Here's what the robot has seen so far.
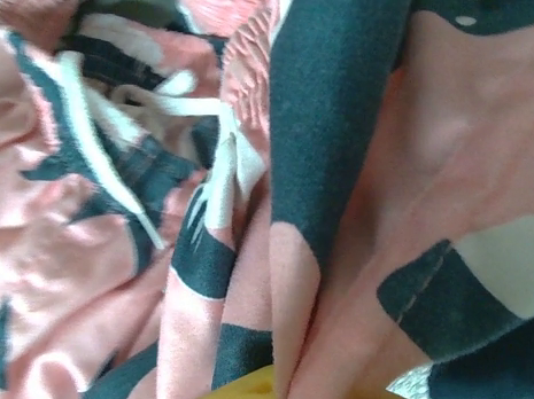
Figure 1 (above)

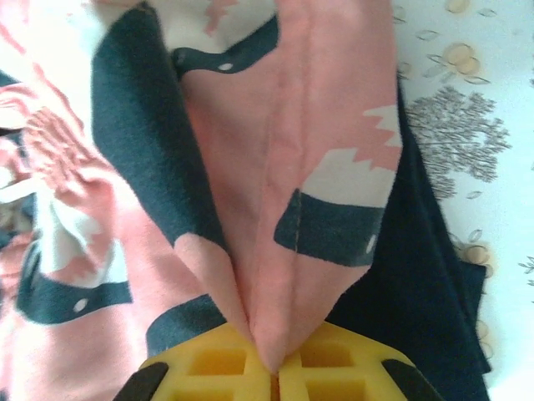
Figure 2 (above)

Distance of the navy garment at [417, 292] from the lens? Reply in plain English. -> From the viewpoint of this photo, the navy garment at [417, 292] is 5.5 inches away.
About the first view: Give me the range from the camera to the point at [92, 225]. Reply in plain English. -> As far as I can tell, the point at [92, 225] is 5.8 inches from the camera.
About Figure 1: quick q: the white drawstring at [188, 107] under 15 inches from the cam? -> Yes.
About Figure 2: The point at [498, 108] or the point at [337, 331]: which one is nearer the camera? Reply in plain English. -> Between the point at [498, 108] and the point at [337, 331], the one more in the foreground is the point at [337, 331].
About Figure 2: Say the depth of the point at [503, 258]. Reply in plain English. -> The z-distance from the camera to the point at [503, 258] is 5.9 inches.
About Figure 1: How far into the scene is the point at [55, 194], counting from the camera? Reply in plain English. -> The point at [55, 194] has a depth from the camera of 5.9 inches.
